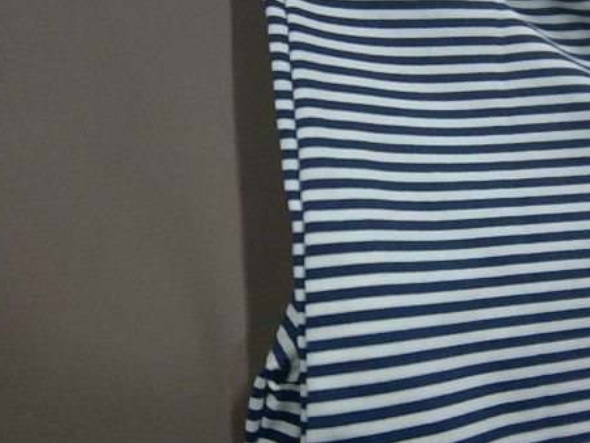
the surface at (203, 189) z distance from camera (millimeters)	195
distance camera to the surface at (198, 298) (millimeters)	187
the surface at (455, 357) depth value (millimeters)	194
